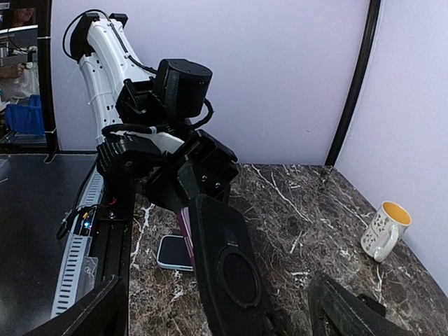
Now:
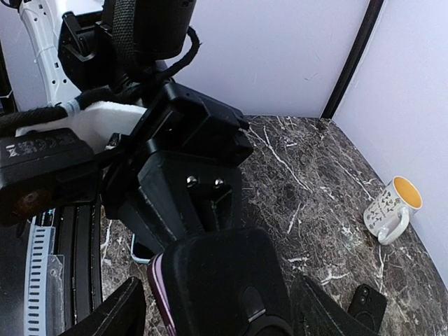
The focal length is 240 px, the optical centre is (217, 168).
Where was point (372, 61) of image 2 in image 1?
[364, 109]
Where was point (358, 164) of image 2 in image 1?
[356, 201]
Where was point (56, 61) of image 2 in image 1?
[108, 105]
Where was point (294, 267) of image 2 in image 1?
[296, 279]
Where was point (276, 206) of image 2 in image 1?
[281, 232]
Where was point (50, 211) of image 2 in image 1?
[87, 225]
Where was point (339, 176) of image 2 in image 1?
[338, 211]
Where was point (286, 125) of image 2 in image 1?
[291, 171]
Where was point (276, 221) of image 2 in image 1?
[280, 244]
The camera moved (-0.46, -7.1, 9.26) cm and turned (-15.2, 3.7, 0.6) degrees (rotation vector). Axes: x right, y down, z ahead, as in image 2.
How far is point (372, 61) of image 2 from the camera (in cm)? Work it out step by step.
Match in image 1: (364, 109)
Lens distortion: too large to triangulate
Estimated depth: about 58.8 cm
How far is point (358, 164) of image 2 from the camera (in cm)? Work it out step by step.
Match in image 1: (356, 201)
Lens distortion: too large to triangulate
Estimated depth: about 60.6 cm
